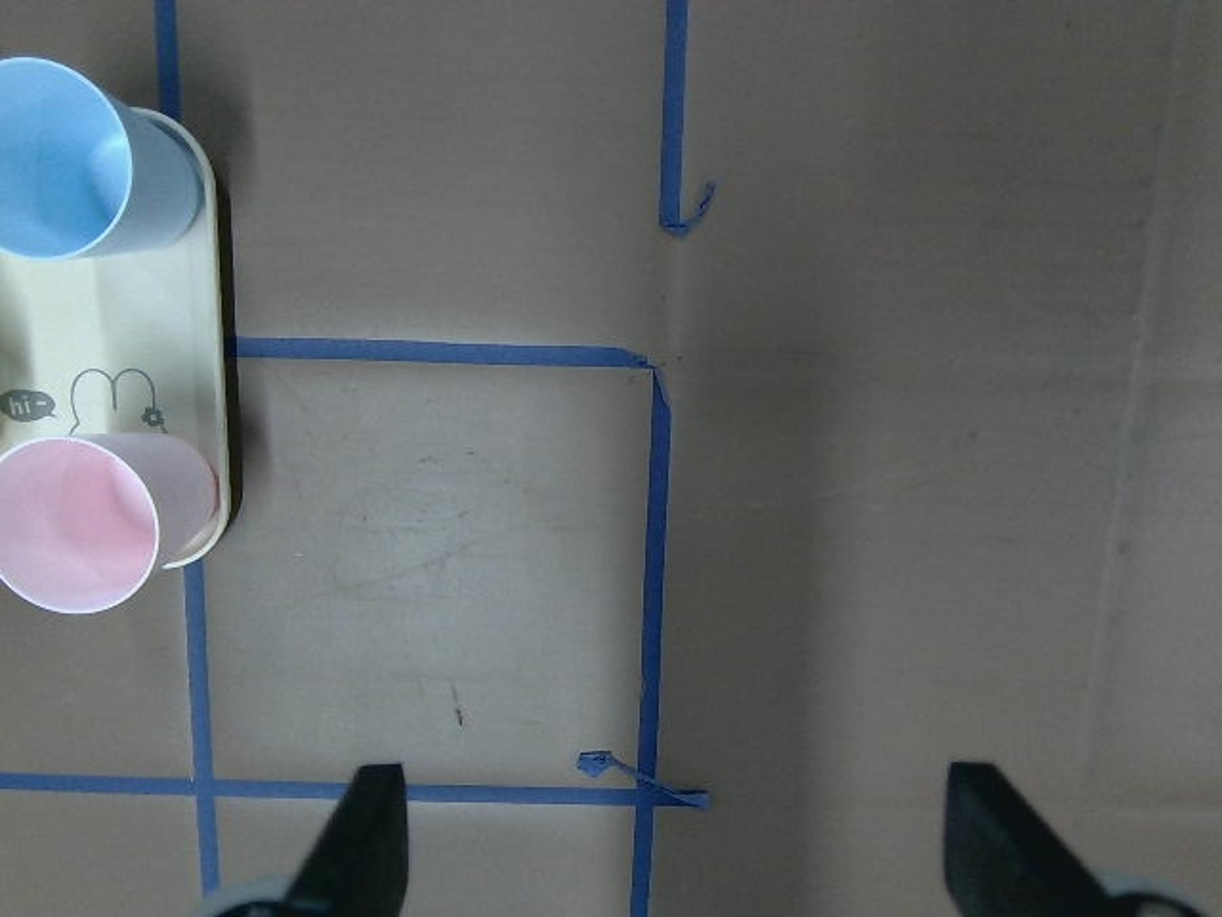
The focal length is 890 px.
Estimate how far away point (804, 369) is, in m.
0.446
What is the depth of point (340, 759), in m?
0.481
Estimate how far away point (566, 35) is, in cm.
41.7
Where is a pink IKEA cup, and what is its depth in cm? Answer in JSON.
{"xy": [107, 507], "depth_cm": 44.3}
